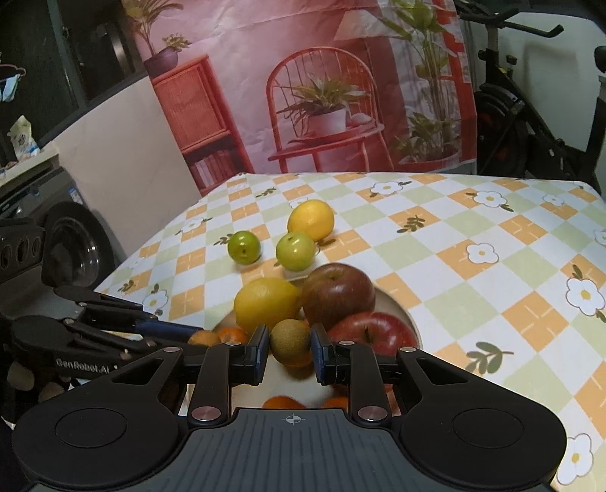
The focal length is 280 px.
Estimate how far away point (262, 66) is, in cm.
75.9
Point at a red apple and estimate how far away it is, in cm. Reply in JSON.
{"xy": [337, 291], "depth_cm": 21.3}
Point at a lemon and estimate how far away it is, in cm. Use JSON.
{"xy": [312, 217], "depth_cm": 35.3}
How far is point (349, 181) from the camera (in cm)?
51.9
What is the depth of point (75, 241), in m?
1.05
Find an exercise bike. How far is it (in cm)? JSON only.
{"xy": [516, 142], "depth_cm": 83.8}
